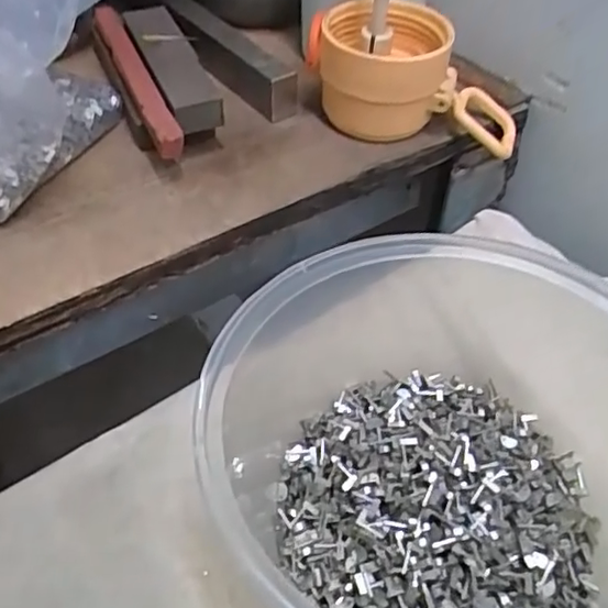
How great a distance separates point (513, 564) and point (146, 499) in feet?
0.410

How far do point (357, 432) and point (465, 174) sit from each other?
0.187 meters

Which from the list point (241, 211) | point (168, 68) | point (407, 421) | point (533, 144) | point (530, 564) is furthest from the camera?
point (533, 144)

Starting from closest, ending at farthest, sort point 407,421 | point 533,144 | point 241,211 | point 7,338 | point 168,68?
point 407,421, point 7,338, point 241,211, point 168,68, point 533,144

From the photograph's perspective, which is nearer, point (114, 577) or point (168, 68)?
point (114, 577)

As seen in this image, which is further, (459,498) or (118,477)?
(118,477)

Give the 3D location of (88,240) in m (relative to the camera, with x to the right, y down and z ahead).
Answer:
(-0.094, -0.028, 0.293)

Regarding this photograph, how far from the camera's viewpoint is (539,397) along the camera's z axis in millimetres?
249

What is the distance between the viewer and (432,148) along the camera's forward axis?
1.126 ft

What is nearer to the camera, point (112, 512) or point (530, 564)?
point (530, 564)

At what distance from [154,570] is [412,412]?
0.102 metres

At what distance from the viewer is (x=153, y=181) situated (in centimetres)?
32.6

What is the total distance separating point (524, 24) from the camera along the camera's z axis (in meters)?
0.591

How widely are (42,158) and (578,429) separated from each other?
24.1cm

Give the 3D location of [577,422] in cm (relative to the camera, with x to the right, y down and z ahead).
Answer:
(9.3, 4.0, 23.3)

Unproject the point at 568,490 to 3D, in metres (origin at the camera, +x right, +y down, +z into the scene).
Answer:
(0.089, 0.063, 0.229)

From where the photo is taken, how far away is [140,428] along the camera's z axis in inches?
10.62

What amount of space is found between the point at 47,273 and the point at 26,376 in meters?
0.056

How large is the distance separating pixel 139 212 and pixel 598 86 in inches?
9.48

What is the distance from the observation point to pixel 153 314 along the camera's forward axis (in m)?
0.333

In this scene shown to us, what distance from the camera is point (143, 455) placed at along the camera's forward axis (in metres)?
0.257

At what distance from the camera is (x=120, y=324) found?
322 millimetres

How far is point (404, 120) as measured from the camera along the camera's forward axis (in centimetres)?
33.6
